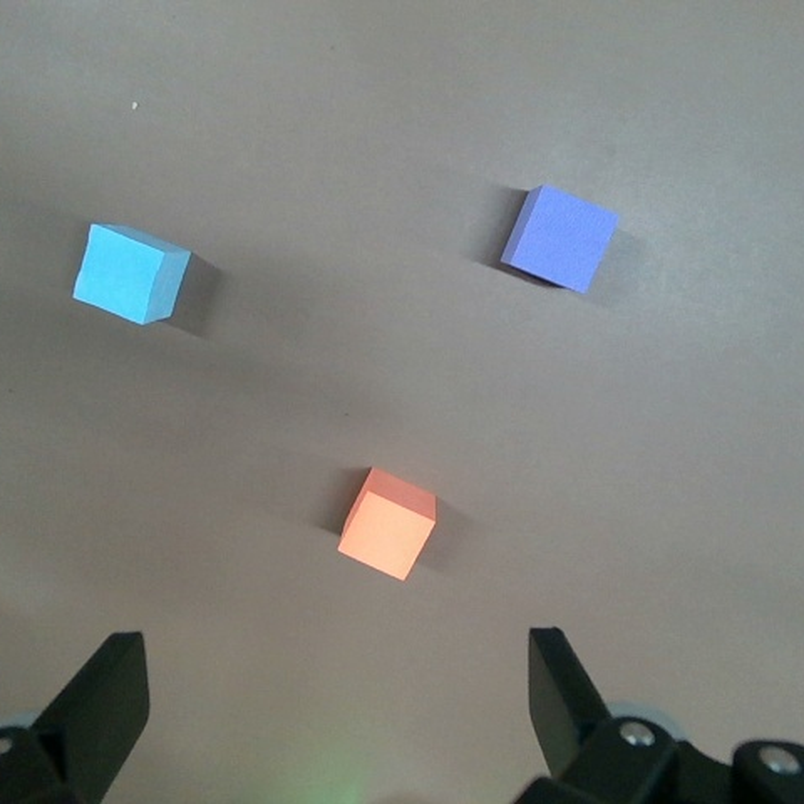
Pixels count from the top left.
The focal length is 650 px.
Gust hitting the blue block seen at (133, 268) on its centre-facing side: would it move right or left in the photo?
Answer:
left
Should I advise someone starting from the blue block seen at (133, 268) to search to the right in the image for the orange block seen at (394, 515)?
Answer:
yes
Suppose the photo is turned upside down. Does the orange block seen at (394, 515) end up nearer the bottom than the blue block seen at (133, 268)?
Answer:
no
